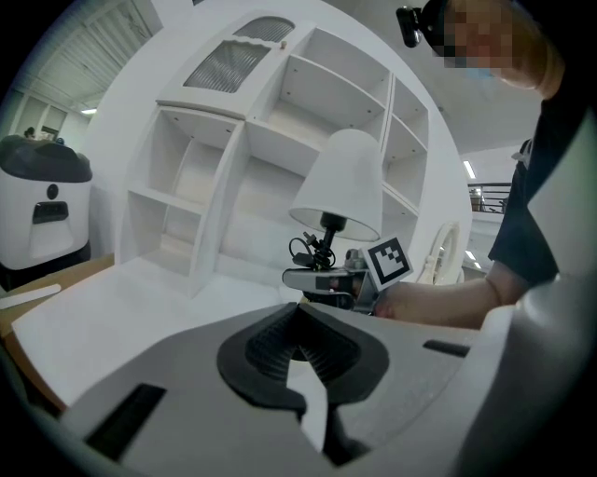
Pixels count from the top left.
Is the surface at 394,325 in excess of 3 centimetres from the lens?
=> yep
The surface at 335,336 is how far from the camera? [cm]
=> 6.7 centimetres
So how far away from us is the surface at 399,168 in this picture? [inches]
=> 23.1 inches
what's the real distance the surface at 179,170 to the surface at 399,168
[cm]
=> 101.2 centimetres
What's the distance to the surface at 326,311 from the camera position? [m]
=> 0.092 metres
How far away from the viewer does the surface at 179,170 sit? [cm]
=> 43.6 centimetres
